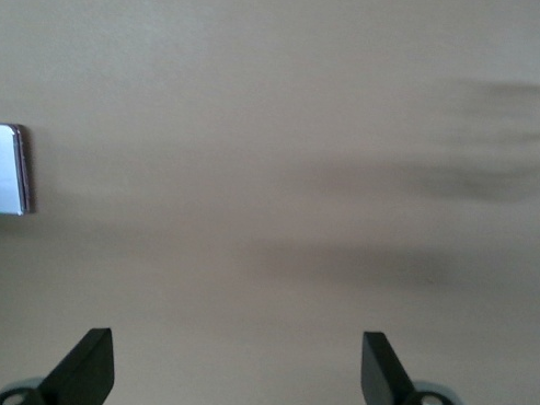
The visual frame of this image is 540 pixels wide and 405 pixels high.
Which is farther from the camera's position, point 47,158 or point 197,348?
point 197,348

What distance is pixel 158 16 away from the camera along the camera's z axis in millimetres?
362

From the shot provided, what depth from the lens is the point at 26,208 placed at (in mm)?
405

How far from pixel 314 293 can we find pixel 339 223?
0.075 m

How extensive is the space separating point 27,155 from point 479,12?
1.394 ft

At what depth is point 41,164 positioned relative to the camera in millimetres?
405

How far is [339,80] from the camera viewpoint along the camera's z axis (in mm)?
364

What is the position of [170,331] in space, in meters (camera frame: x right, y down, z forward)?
(-0.102, 0.132, 0.439)

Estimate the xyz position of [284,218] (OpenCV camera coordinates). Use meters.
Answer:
(0.013, 0.015, 0.399)

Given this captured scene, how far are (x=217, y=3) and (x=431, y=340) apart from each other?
373 mm

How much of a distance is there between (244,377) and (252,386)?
0.014m

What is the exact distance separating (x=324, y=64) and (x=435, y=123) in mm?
109

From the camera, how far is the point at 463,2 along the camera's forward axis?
1.118 ft

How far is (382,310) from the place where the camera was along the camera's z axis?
1.359 feet

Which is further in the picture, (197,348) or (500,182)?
(197,348)

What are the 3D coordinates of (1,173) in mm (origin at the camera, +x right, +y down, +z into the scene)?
(-249, -27, 390)

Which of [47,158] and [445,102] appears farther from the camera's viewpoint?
[47,158]

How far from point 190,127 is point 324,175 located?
13.0 cm

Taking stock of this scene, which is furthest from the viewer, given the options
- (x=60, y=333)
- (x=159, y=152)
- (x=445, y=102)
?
(x=60, y=333)

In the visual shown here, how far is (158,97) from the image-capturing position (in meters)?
0.380

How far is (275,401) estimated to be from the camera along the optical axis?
45.0 cm

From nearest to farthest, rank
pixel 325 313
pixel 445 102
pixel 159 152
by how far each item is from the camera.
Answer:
pixel 445 102 < pixel 159 152 < pixel 325 313

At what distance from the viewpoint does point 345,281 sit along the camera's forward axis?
1.345 ft
